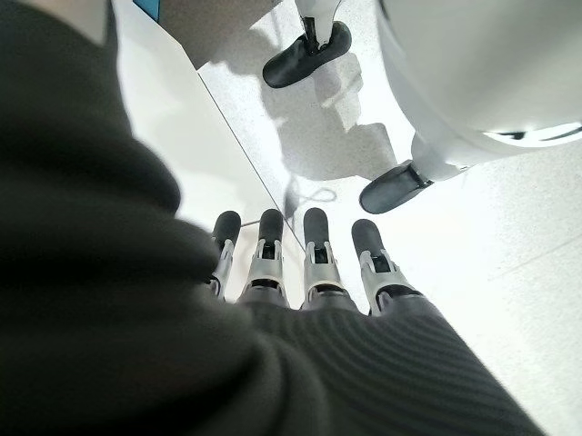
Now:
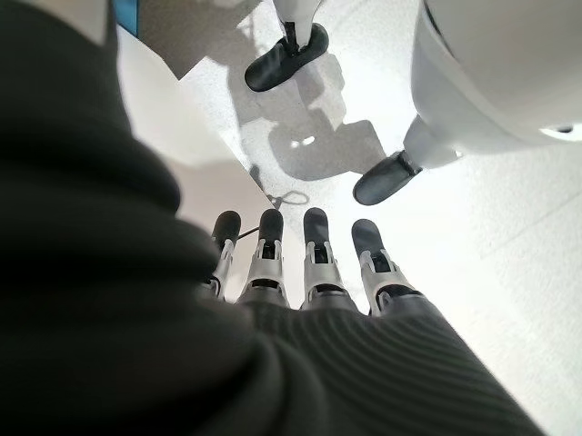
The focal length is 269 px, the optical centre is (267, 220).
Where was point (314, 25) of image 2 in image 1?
[336, 23]
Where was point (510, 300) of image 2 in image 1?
[514, 328]
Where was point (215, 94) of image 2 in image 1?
[232, 86]
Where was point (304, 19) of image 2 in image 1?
[324, 15]
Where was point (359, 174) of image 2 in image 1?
[368, 180]
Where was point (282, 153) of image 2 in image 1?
[291, 152]
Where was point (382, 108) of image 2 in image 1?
[399, 114]
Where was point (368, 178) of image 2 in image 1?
[376, 185]
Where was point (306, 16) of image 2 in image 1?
[326, 13]
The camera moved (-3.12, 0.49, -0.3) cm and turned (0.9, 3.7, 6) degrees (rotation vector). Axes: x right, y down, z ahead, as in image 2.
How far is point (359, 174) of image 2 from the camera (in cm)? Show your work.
Match in image 1: (368, 180)
Lens distortion: small
Without the rotation = (368, 180) rotated by (-0.9, -3.7, -6) degrees = (344, 176)
Shift in x = 344 - 359 = -15 px
Pixels from centre = 344 - 267 = 77 px
Depth = (focal length · move right - pixels from centre · move ahead) / shift = (269 · (-3.12) - 77 · (-0.3)) / (-15) = (-839.28 - (-23.1)) / (-15) = -816.18 / (-15) = 54.4 cm
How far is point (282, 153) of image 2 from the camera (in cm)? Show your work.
Match in image 1: (291, 152)
Lens distortion: small
Without the rotation = (291, 152) rotated by (-0.9, -3.7, -6) degrees = (267, 155)
Shift in x = 267 - 282 = -15 px
Pixels from centre = 267 - 267 = 0 px
Depth = (focal length · move right - pixels from centre · move ahead) / shift = (269 · (-3.12) - 0 · (-0.3)) / (-15) = (-839.28 - 0) / (-15) = -839.28 / (-15) = 56.0 cm
